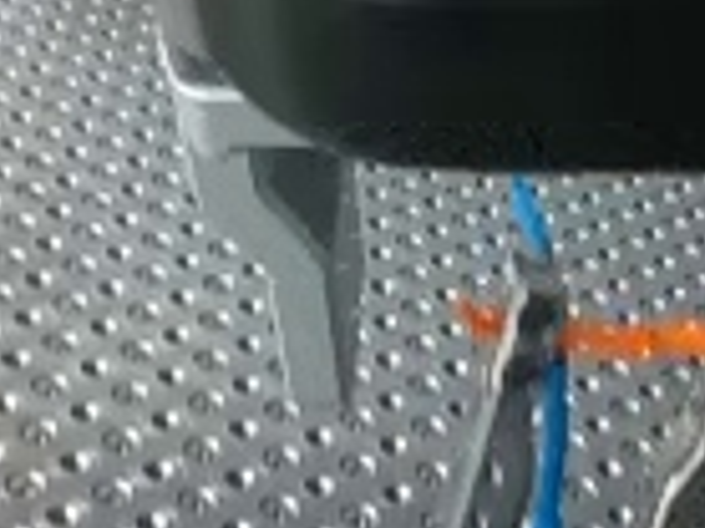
I want the depth gap: how far behind point (281,505) is point (453,281)? Round it.
~4 inches
Which has the lower depth value, the two-pronged clip at (697,474) or point (626,190)?
The two-pronged clip at (697,474)
From the camera's point of view, is point (27,134) or point (2,403) farther away?
Point (27,134)
camera to point (666,220) distance pls
Round it.
~22 inches
Point (68,378) is how far from the camera? Round it.
~16 inches
